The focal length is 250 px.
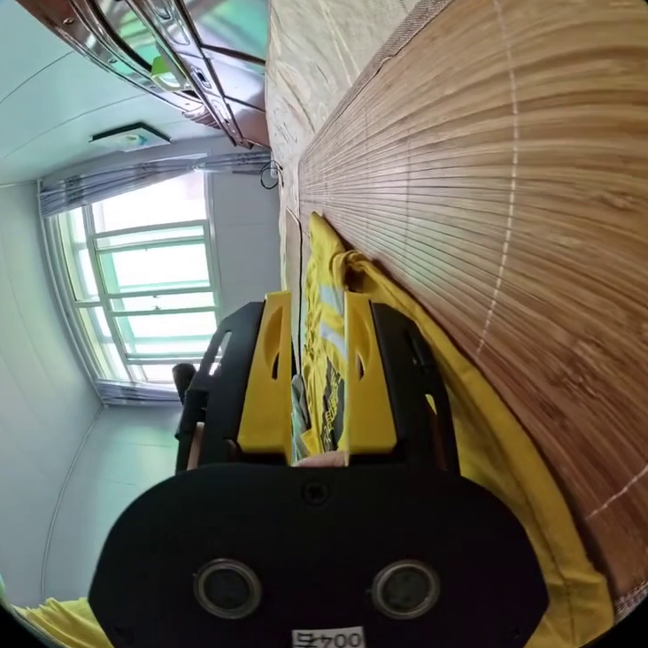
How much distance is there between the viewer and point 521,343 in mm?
72

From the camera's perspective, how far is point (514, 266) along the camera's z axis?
72 mm

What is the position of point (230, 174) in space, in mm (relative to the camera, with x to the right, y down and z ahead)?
(-951, -1493, 2128)

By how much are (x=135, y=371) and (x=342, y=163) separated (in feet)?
13.502

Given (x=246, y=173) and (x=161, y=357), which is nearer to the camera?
(x=246, y=173)

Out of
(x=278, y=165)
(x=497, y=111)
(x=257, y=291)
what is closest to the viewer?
(x=497, y=111)

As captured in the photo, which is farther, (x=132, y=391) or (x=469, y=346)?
(x=132, y=391)

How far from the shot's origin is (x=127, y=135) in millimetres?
1219

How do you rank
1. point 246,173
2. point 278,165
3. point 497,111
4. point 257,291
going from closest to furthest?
1. point 497,111
2. point 278,165
3. point 246,173
4. point 257,291

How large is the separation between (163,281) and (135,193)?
43.16 inches

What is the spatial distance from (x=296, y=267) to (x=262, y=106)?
2.137ft

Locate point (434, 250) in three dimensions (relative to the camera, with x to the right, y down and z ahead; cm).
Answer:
(5.9, -3.9, 12.1)

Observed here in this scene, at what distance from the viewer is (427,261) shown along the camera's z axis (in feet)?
0.427

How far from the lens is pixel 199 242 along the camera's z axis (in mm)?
2486

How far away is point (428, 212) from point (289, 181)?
3.363 feet

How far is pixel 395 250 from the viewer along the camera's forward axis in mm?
170

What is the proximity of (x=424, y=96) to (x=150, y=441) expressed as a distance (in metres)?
4.037

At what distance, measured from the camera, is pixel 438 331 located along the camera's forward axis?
0.127 m

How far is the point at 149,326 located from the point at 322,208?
3393mm

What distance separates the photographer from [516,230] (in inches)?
2.65

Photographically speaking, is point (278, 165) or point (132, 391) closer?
point (278, 165)

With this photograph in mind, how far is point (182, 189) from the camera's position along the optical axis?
7.030 ft

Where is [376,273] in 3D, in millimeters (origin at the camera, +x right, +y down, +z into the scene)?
(42, -40, 193)
